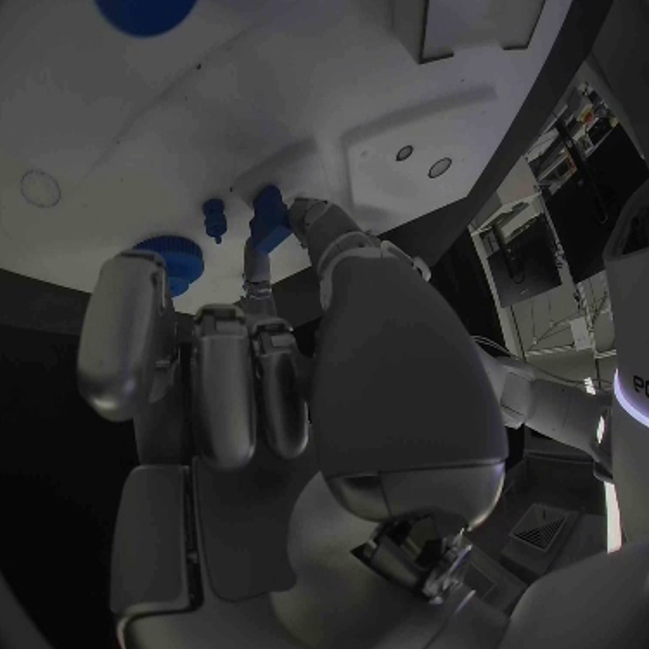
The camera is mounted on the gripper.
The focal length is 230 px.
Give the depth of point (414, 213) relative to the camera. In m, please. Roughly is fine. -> I'd say 0.23 meters.
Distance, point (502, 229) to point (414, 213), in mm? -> 1319 millimeters or so.
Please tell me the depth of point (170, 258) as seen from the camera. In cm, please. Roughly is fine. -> It's roughly 15 centimeters from the lens.
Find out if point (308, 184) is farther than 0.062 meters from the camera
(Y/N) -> Y
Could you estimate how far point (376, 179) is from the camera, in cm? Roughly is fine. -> About 16 centimeters.
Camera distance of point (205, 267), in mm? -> 191 millimeters, roughly.
